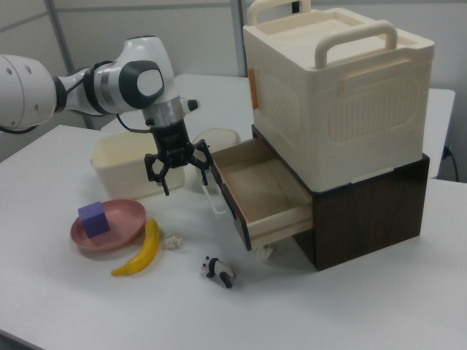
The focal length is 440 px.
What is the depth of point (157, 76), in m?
0.855
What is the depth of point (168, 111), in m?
0.917
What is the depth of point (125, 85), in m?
0.806
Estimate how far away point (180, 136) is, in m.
0.951
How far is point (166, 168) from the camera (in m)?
0.986
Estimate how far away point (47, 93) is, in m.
0.643
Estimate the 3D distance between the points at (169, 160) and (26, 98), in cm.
39.9
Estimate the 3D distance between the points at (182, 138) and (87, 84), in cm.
22.1
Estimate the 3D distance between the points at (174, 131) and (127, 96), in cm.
15.4
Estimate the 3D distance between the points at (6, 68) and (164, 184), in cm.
46.2
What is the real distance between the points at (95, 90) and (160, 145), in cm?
18.5
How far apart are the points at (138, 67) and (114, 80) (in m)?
0.051
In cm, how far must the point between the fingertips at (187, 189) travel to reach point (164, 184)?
5.5
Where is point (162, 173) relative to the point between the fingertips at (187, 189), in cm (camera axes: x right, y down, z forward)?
-5.2, -3.7, -3.5
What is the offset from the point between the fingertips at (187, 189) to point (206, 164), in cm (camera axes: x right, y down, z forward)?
4.7, -5.7, -2.4
